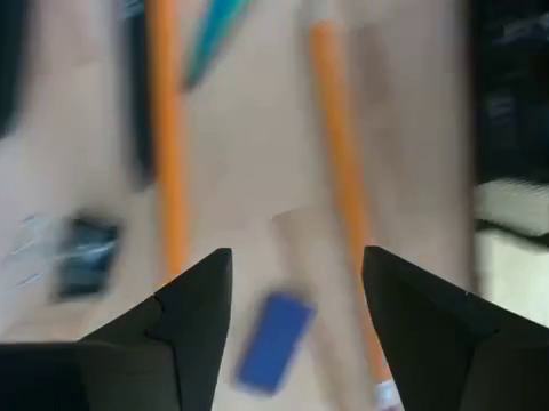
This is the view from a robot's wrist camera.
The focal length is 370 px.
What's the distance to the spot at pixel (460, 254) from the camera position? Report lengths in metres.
0.170 m from the camera.
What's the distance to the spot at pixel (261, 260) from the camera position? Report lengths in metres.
Somewhere near 0.163 m.
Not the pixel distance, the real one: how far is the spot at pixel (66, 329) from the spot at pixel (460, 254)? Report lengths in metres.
0.179 m or so.
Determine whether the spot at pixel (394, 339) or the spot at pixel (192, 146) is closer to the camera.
The spot at pixel (394, 339) is closer to the camera.
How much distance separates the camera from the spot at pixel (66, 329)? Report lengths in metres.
Its depth is about 0.161 m.
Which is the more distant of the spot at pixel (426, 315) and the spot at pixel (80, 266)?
My answer is the spot at pixel (80, 266).
